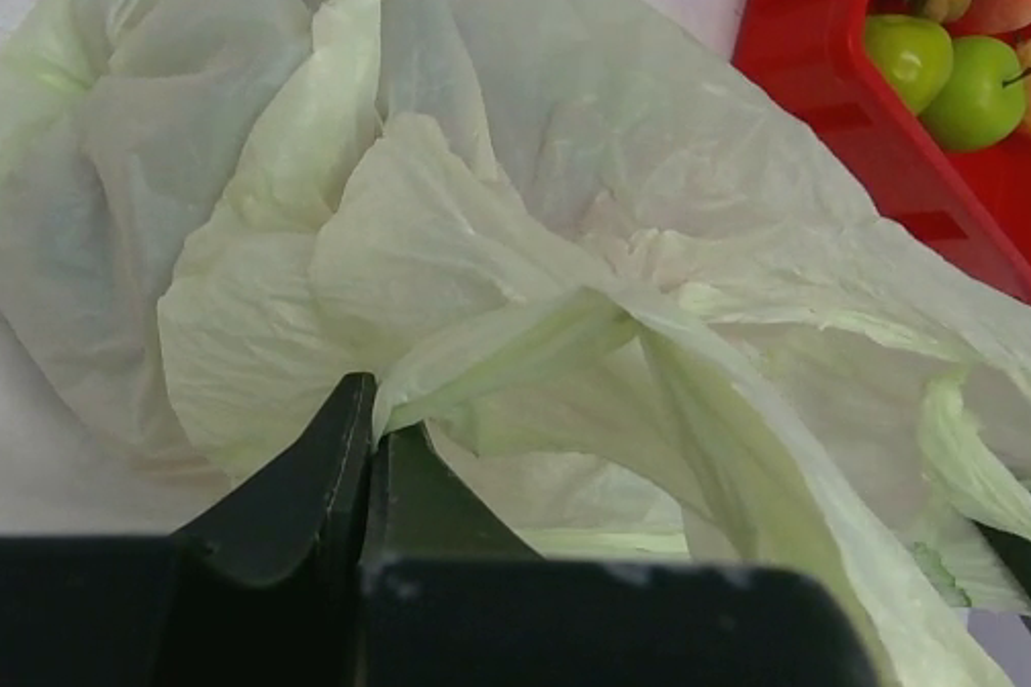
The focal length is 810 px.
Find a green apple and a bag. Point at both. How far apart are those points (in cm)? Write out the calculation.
Green apple: pixel (909, 50), depth ≈ 46.5 cm
Bag: pixel (322, 131), depth ≈ 20.4 cm
Gap across the image ≈ 33.3 cm
Depth gap = 46.5 − 20.4 = 26.1 cm
Total distance = √(gap across the image² + depth gap²) = √(33.3² + 26.1²) = 42.3 cm
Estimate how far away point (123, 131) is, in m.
0.216
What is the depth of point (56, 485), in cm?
25.2
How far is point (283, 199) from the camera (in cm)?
19.9
